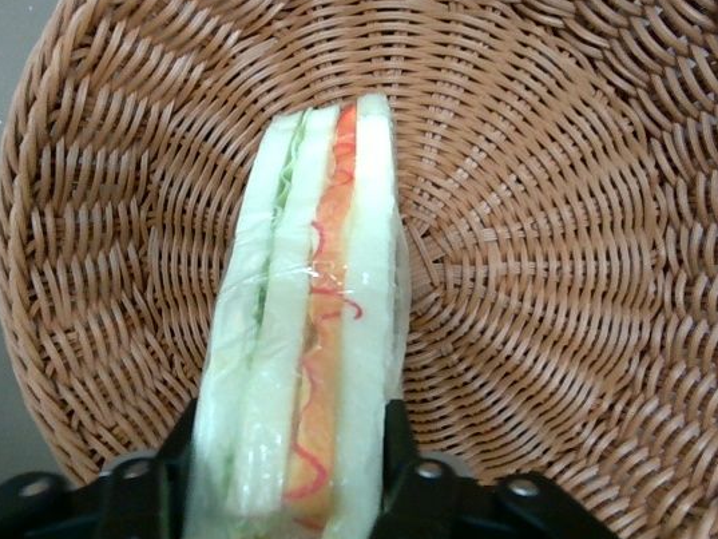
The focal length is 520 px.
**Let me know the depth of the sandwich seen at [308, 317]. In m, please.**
about 0.141 metres

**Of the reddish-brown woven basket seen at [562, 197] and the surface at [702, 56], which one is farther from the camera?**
the reddish-brown woven basket seen at [562, 197]

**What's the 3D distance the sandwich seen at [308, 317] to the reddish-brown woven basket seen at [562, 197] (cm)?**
about 12.2 centimetres

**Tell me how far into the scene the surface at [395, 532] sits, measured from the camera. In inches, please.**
about 3.5 inches

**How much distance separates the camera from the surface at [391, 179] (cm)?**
about 16.4 centimetres

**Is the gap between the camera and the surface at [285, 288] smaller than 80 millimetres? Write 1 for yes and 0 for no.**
0

